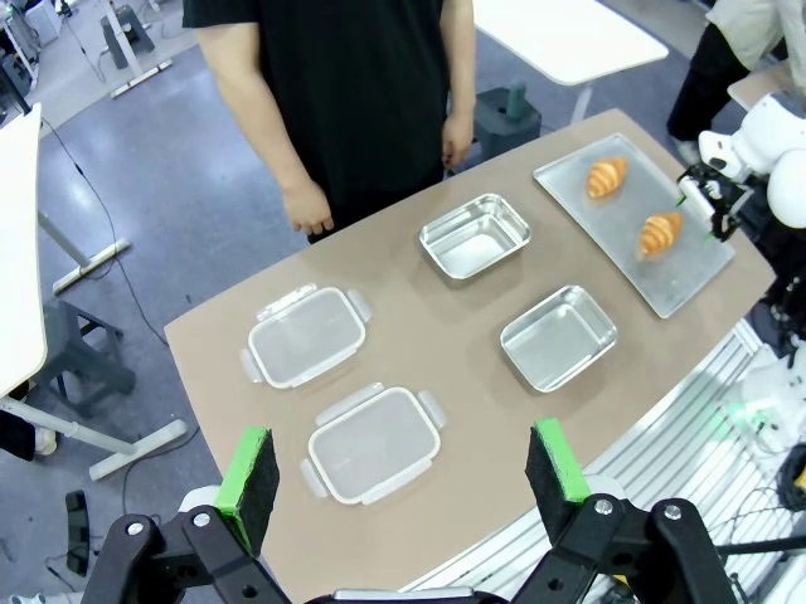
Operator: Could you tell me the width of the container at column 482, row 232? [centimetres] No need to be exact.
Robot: 12 centimetres
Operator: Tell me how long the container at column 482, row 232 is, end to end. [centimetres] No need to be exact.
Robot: 18 centimetres
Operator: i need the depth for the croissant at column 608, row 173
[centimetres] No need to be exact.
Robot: 87 centimetres
